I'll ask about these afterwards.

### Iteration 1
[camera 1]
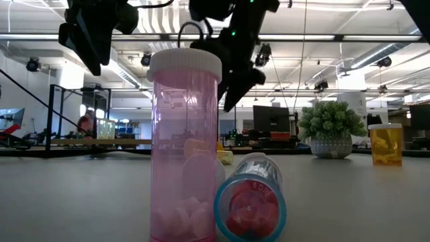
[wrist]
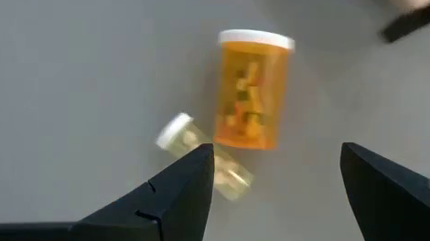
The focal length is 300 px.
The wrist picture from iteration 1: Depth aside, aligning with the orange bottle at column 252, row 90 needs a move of 1.3 cm left and 0.1 cm up.
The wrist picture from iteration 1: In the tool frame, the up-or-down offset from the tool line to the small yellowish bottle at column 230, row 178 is 5.8 cm down.

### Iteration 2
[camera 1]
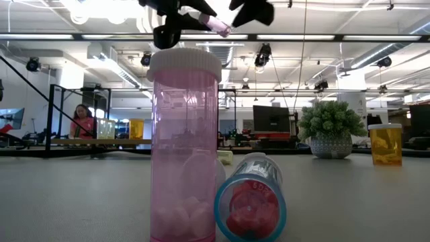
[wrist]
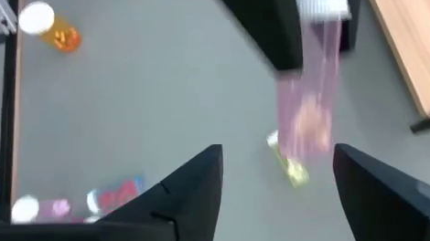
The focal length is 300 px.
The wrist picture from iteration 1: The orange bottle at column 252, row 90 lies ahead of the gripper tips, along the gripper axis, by 8.2 cm.
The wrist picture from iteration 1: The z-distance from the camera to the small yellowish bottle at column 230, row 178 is 20.0 cm.
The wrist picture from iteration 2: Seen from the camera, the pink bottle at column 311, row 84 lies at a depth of 10.7 cm.
